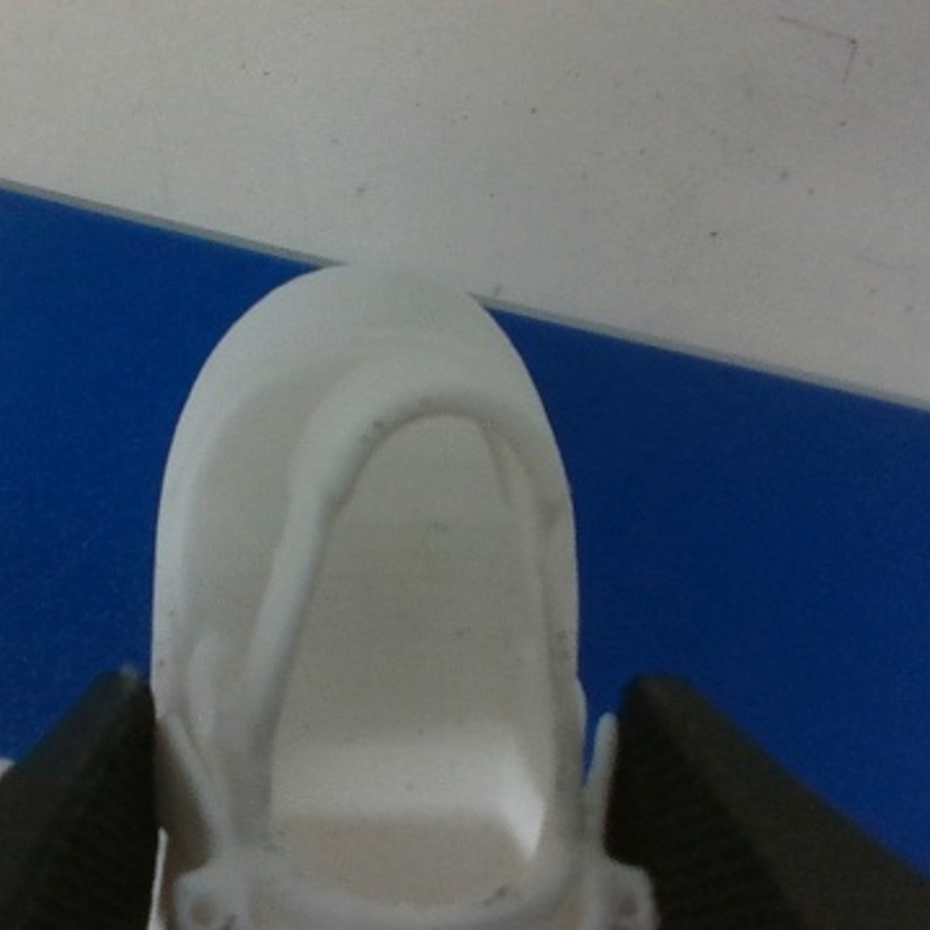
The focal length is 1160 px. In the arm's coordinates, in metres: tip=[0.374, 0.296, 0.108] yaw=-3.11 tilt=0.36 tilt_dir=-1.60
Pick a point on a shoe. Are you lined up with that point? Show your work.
Shoe: pixel (378, 595)
Where the gripper would land: (355, 739)
Gap right in the image ≈ 0.004 m
Gap up in the image ≈ 0.016 m
Image right, in the arm's axes = (cos(yaw), sin(yaw)) = (cos(-3.11), sin(-3.11)) = (-1.000, -0.032)
Image up, in the arm's axes = (-sin(yaw), cos(yaw)) = (0.032, -1.000)
Move = gap right * image right + gap up * image up = 0.004 * (-1.000, -0.032) + 0.016 * (0.032, -1.000) = (-0.003, -0.016) m
New position = tip + move = (0.374, 0.296) + (-0.003, -0.016) = (0.371, 0.280) m
Distance to move = sqrt((-0.003)^2 + (-0.016)^2) = 0.016 m
Lined up (within 0.02 m)? 0.016 < 0.02, so yes
